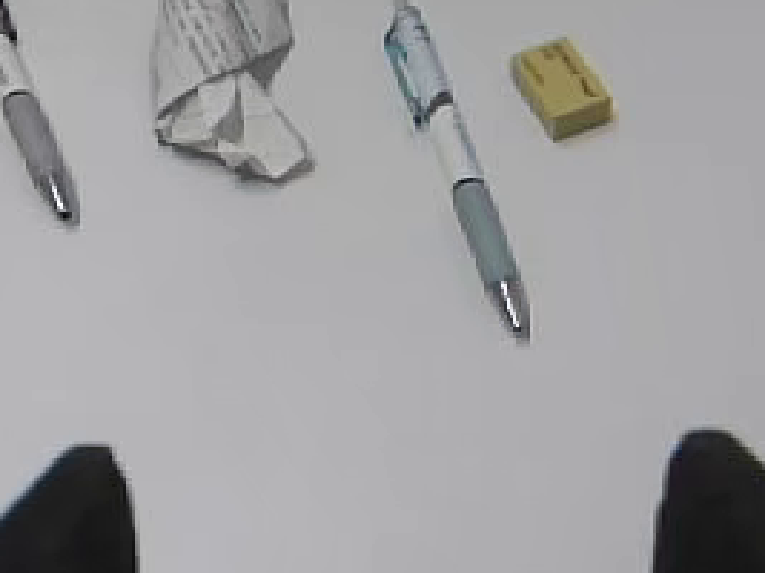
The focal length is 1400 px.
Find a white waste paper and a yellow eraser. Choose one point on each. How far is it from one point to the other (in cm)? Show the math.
White waste paper: at (224, 24), depth ≈ 44.8 cm
Yellow eraser: at (557, 75), depth ≈ 45.1 cm
Difference in the image plane ≈ 10.7 cm
Depth difference = 45.1 − 44.8 = 0.3 cm
Distance = √(difference in the image plane² + depth difference²) = √(10.7² + 0.3²) = 10.7 cm
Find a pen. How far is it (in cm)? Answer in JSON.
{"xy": [411, 47], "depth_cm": 46.7}
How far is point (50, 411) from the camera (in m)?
0.395
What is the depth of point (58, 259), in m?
0.428
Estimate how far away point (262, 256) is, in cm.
42.4
